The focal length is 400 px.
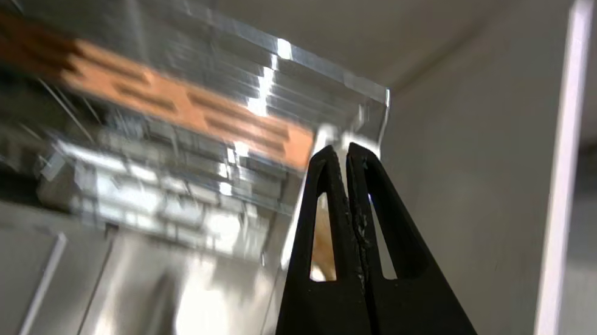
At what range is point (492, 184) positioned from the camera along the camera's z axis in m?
0.333

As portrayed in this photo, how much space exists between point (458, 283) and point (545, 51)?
0.690 feet

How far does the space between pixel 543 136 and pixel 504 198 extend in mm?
56

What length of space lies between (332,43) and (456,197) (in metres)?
0.344

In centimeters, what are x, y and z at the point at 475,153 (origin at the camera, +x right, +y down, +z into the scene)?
(17.2, -1.3, 37.4)

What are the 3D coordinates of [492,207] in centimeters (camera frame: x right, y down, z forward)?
(16.3, 3.4, 32.2)

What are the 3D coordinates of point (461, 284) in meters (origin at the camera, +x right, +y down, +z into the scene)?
(0.140, 0.100, 0.326)

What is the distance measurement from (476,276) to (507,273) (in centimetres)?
3.5

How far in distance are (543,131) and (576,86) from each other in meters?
0.042

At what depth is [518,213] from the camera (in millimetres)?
290

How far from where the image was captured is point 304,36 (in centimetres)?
62.6

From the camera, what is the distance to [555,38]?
1.030 feet

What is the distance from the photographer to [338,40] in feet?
2.000

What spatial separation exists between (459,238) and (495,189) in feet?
0.188

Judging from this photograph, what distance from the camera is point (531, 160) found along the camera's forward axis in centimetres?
29.5

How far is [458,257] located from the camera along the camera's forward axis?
34.2cm

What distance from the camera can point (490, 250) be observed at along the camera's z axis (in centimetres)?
30.5

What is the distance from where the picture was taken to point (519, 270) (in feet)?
0.884
